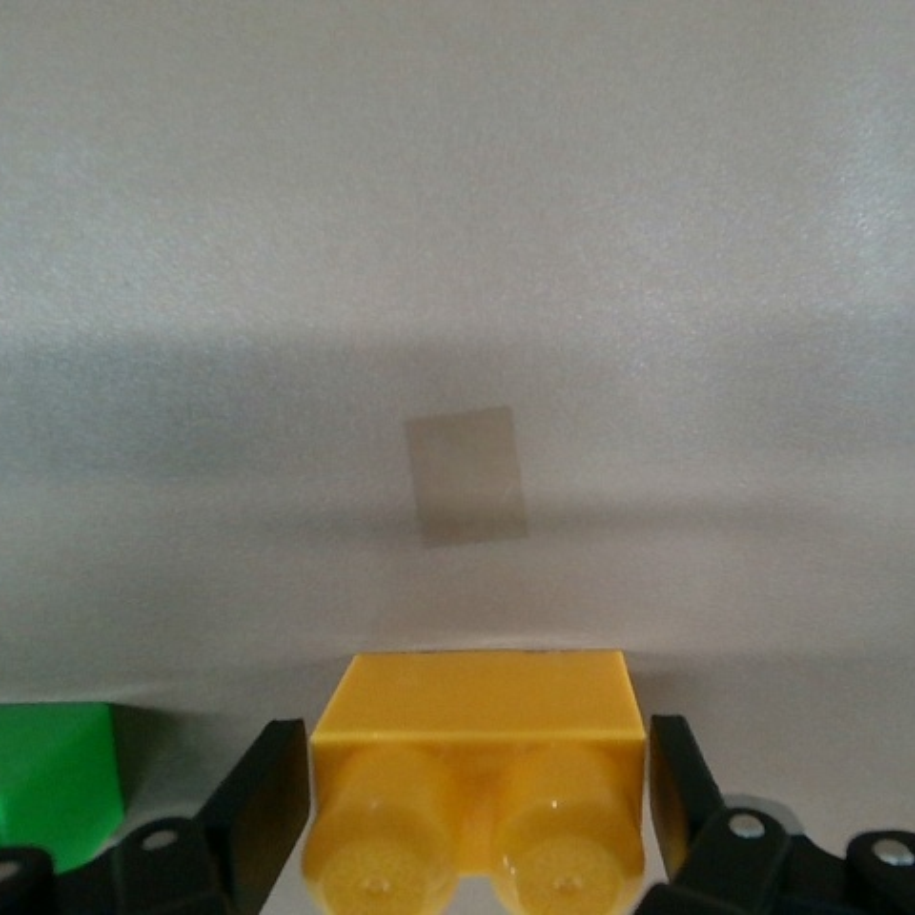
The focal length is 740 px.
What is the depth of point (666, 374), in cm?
16.0
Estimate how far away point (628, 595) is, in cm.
16.9
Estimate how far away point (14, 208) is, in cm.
15.2
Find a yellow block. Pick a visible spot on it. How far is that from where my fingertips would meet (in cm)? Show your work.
Where the fingertips would meet: at (480, 745), depth ≈ 16.4 cm
Yellow block: at (492, 763), depth ≈ 13.7 cm
Forward = object depth - fingertip depth = 13.7 - 16.4 = -2.7 cm
Right of the fingertips ≈ 0.4 cm
Down from the fingertips ≈ -0.7 cm
Total distance = sqrt(forward^2 + right^2 + down^2) = sqrt((-2.7)^2 + 0.4^2 + (-0.7)^2) = 2.8 cm
